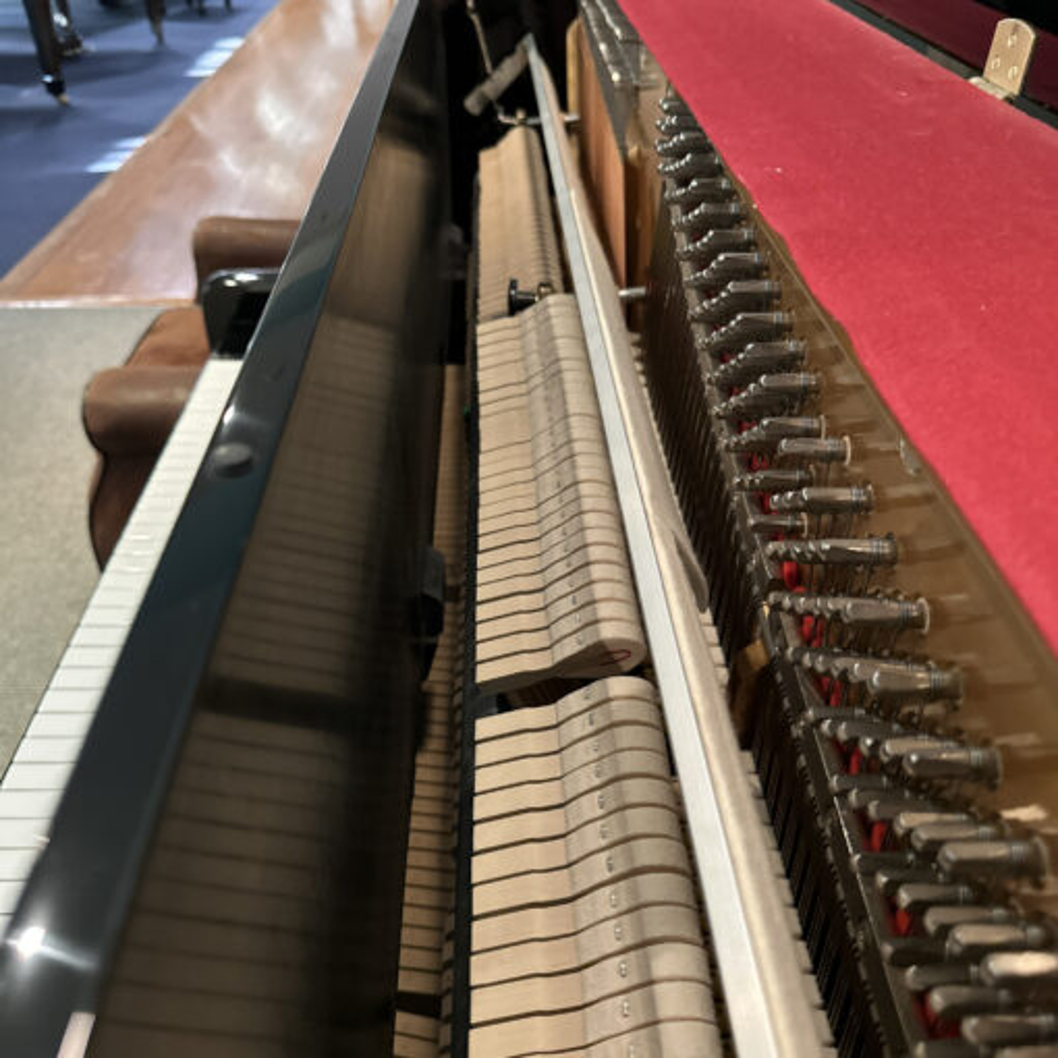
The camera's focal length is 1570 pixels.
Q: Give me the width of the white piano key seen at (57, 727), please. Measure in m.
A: Roughly 0.02 m.
